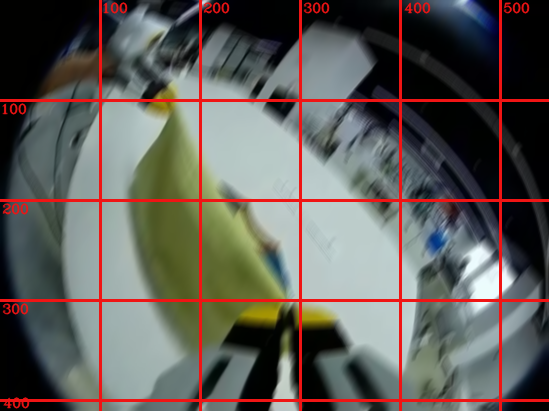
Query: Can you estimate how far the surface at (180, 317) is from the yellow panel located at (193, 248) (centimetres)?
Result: 11.2 centimeters
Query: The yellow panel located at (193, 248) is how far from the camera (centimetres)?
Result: 15.9 centimeters
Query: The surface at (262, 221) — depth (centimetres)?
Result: 41.6 centimeters
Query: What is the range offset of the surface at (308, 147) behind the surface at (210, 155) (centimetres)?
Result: 63.7 centimeters
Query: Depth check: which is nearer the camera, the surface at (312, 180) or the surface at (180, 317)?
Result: the surface at (180, 317)
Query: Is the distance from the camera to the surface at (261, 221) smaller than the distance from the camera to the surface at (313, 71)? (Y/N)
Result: Y
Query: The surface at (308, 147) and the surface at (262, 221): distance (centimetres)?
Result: 87.0 centimeters
